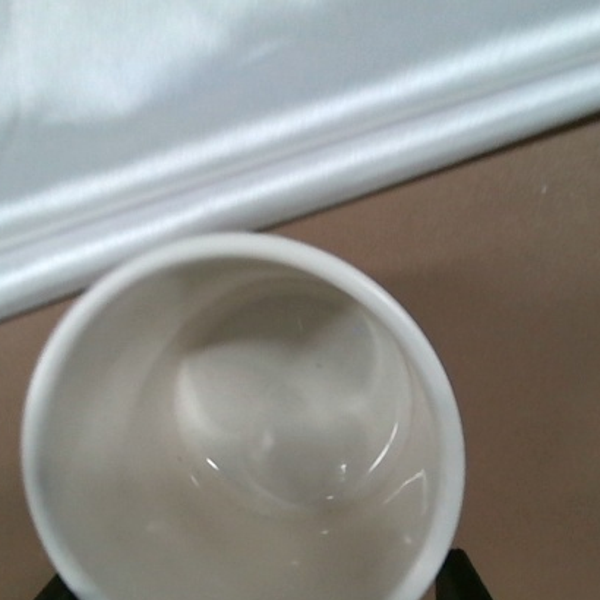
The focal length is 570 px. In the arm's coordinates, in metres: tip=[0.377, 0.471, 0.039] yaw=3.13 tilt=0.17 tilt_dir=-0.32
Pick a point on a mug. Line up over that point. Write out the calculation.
Mug: pixel (246, 454)
Where the gripper would land: (271, 559)
Gap right in the image: about -0.013 m
Gap up in the image: about 0.025 m
Image right, in the arm's axes = (cos(yaw), sin(yaw)) = (cos(3.13), sin(3.13)) = (-1.000, 0.012)
Image up, in the arm's axes = (-sin(yaw), cos(yaw)) = (-0.012, -1.000)
Move = gap right * image right + gap up * image up = -0.013 * (-1.000, 0.012) + 0.025 * (-0.012, -1.000) = (0.013, -0.025) m
New position = tip + move = (0.377, 0.471) + (0.013, -0.025) = (0.390, 0.446) m
Distance to move = sqrt(0.013^2 + (-0.025)^2) = 0.028 m
Already lined up (within 0.02 m)? 0.028 >= 0.02, so no
